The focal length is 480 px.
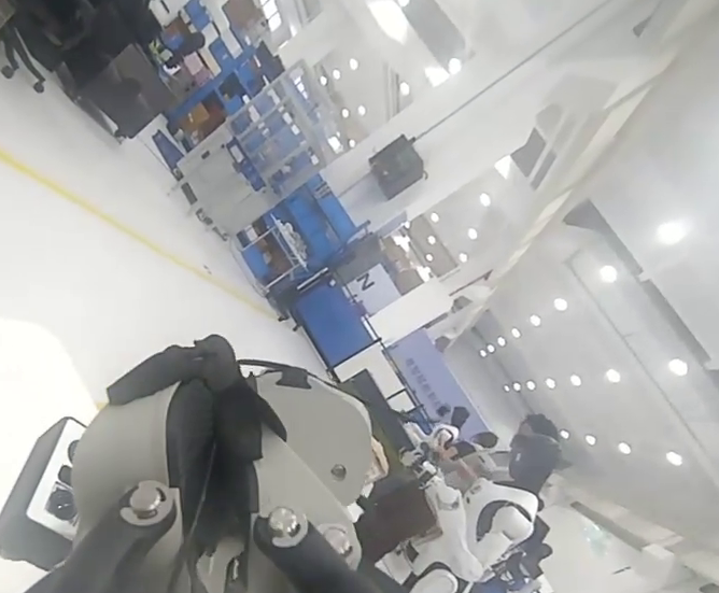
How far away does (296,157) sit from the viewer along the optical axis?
6.13m

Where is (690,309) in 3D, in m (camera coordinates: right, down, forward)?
(3.347, 0.290, 6.370)

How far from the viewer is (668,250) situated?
6.47m

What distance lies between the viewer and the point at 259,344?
4.84m

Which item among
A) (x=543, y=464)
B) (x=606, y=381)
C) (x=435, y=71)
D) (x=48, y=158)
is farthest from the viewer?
(x=606, y=381)

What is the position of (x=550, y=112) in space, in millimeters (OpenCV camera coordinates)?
(1925, -1888, 6682)

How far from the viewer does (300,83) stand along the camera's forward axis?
6.43m

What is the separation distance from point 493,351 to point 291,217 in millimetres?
3757

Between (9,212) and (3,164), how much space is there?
360mm

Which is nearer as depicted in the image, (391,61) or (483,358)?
(391,61)

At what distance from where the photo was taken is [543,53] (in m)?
6.10

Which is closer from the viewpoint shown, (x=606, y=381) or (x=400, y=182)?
(x=400, y=182)

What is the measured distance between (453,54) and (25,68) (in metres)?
4.96

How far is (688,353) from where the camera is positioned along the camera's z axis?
21.187ft

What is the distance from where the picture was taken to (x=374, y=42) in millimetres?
6705

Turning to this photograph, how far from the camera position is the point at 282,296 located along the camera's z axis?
258.84 inches

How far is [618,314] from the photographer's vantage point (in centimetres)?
712.5

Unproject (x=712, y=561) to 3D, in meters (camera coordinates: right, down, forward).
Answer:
(3.914, 3.140, 6.292)

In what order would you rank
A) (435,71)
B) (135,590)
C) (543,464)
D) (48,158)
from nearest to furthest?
(135,590) → (543,464) → (48,158) → (435,71)

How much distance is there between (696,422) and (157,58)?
6.83m

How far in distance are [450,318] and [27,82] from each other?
6.24 metres

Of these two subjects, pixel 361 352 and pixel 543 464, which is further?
pixel 361 352

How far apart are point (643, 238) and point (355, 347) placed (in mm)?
3340
